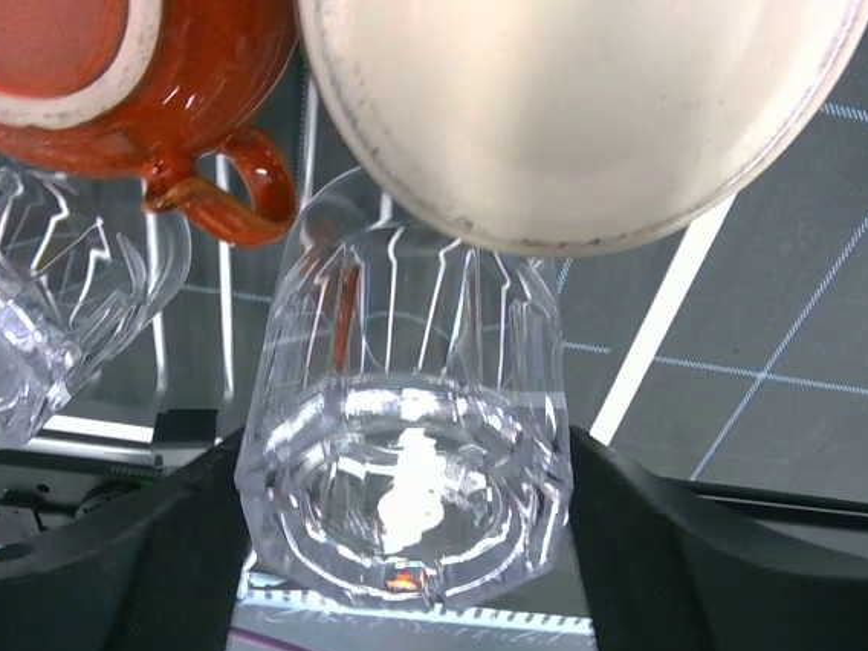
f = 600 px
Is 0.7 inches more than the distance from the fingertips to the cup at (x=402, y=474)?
No
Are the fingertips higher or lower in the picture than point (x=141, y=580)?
Higher
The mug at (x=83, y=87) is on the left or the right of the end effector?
Left
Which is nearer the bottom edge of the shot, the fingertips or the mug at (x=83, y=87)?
The fingertips
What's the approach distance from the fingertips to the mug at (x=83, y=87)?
1.8 centimeters
